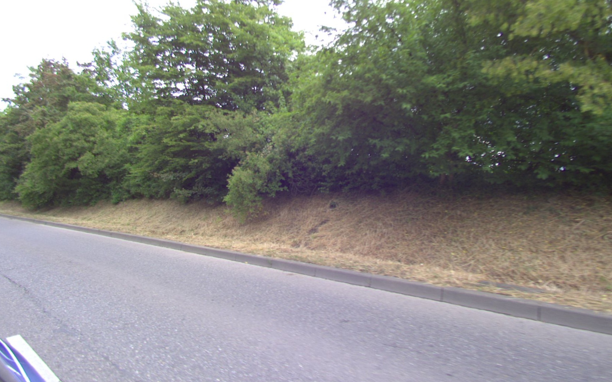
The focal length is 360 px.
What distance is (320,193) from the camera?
33.4 feet

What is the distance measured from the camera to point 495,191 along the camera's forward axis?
7388mm

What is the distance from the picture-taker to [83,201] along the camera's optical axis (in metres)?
18.9

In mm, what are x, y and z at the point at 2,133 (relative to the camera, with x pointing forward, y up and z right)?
(26674, 4250, -23002)

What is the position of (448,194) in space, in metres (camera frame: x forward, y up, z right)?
(7.77, -0.08, 3.08)

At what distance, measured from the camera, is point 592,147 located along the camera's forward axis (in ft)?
19.7

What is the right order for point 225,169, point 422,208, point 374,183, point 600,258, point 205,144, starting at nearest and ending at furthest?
point 600,258 < point 422,208 < point 374,183 < point 205,144 < point 225,169

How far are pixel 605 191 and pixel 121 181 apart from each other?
18475mm

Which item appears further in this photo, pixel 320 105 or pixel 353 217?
pixel 353 217

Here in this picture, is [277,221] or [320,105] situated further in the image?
[277,221]

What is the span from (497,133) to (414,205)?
2321 mm

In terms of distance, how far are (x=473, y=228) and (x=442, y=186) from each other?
1.65 meters

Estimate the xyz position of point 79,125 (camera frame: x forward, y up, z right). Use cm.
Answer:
(1760, 315, -1133)

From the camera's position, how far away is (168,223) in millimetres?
12470

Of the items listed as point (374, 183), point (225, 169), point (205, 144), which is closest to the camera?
point (374, 183)

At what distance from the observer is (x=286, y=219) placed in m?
9.51

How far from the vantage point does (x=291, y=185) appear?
37.6 feet

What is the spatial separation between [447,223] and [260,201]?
518cm

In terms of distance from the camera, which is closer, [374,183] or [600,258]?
[600,258]

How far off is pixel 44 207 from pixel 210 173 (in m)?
14.6

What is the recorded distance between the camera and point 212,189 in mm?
11986

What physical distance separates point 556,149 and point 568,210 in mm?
1050

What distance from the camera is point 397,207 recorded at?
26.6ft
